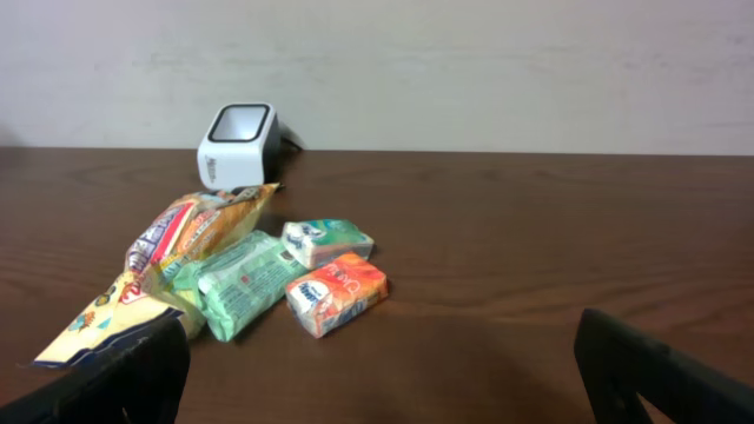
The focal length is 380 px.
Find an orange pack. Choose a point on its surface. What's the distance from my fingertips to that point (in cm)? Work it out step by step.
Where the fingertips would meet: at (372, 350), depth ≈ 9.5 cm
Orange pack: at (338, 293), depth ≈ 29.9 cm
Forward = object depth − fingertip depth = 29.9 − 9.5 = 20.4 cm
Right of the fingertips ≈ -2.7 cm
Down from the fingertips ≈ 3.0 cm
Total distance = √(forward² + right² + down²) = √(20.4² + (-2.7)² + 3.0²) = 20.8 cm
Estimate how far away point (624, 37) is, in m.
0.505
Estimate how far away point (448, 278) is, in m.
0.352
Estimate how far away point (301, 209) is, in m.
0.465
